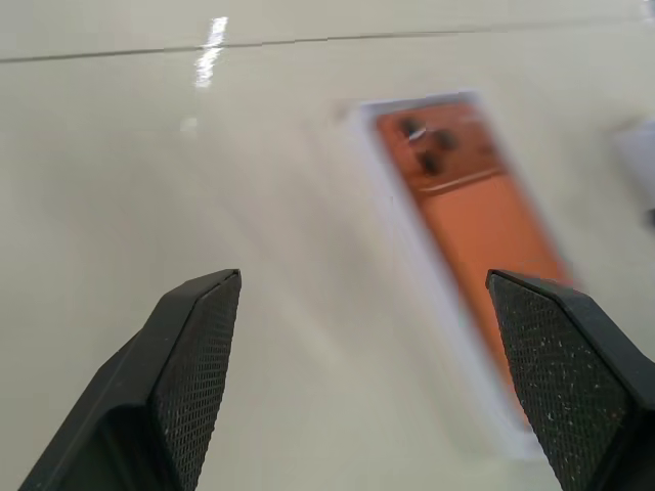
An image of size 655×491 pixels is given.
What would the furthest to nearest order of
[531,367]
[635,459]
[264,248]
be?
[264,248]
[531,367]
[635,459]

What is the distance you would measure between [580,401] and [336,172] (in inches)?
6.35

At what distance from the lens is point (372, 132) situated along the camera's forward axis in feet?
0.75

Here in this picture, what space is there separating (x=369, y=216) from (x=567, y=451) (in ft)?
0.49

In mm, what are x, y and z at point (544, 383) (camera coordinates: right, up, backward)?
(42, -26, -77)

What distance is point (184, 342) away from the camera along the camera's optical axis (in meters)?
0.07

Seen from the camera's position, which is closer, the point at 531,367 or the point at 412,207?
the point at 531,367

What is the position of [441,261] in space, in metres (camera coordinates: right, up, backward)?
(0.061, -0.008, -0.218)

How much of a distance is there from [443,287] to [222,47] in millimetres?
170

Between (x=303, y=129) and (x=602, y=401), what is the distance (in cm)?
18.0

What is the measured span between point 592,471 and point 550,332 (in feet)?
0.07

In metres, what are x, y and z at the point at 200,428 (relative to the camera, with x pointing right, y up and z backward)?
(-0.023, -0.033, -0.074)

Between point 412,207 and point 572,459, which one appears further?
point 412,207

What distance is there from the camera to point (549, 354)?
0.246ft

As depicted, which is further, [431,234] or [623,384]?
[431,234]

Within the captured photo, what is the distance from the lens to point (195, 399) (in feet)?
0.23

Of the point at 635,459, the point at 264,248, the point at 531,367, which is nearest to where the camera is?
the point at 635,459

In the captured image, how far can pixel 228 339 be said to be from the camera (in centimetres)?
9.6

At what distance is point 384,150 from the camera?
8.97 inches

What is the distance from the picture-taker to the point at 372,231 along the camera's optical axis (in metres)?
0.20

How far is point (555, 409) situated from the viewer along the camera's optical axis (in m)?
0.07

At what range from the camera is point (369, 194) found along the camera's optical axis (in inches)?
8.39

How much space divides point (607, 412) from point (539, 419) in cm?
2.1
